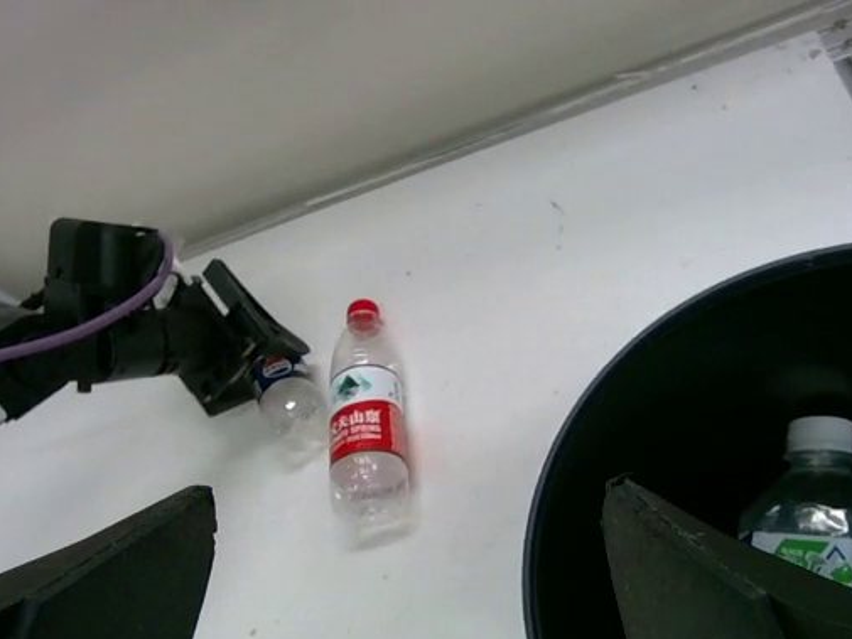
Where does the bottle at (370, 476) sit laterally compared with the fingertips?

left 41 mm

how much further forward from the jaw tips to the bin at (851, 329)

103 mm

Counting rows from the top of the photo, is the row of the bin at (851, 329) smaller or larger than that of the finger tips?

smaller

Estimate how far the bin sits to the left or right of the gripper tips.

right 166 mm

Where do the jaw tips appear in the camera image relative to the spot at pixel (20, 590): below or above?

above

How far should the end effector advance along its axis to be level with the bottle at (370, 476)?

212 mm

